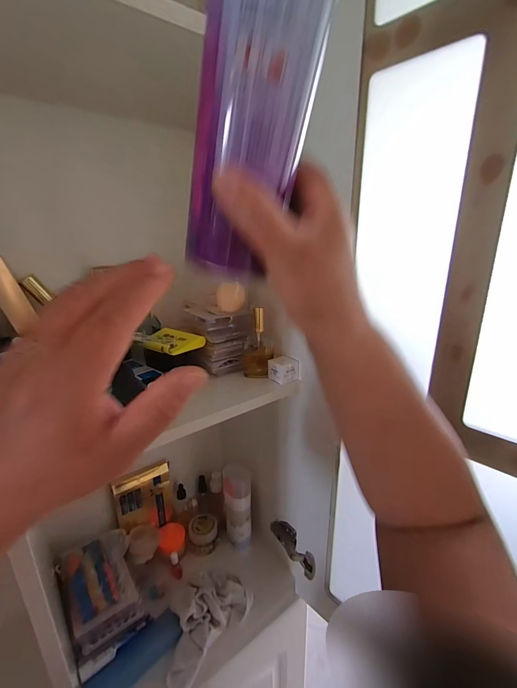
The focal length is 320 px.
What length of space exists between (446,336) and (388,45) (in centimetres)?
29.8

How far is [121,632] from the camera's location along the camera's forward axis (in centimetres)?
54.3

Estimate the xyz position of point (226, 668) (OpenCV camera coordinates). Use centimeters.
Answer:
(-5.4, 54.8, 54.3)

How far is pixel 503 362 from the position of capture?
1.277ft

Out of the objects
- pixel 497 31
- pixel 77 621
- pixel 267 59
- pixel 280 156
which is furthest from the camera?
pixel 77 621

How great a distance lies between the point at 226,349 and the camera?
1.767ft

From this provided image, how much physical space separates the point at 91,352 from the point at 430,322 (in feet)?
1.107

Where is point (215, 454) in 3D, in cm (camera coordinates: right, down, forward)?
(-10.5, 27.4, 79.7)

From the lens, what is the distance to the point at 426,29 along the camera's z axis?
0.981 ft

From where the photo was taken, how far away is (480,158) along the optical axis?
0.289 metres

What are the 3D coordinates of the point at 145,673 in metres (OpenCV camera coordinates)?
(-0.177, 0.515, 0.504)

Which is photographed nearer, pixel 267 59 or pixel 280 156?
pixel 267 59

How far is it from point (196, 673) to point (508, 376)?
63.6cm

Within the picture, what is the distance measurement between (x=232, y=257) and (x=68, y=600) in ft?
2.172

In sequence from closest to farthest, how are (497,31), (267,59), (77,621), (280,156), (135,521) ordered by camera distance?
(267,59), (280,156), (497,31), (77,621), (135,521)

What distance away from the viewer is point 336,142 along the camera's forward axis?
1.216ft

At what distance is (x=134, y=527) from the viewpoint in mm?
678

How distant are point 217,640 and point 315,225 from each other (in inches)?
26.77

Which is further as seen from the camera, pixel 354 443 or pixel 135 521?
pixel 135 521

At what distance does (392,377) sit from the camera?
0.234 meters

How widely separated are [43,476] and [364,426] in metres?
0.214

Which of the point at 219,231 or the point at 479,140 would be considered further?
the point at 479,140

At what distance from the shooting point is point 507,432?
380 millimetres
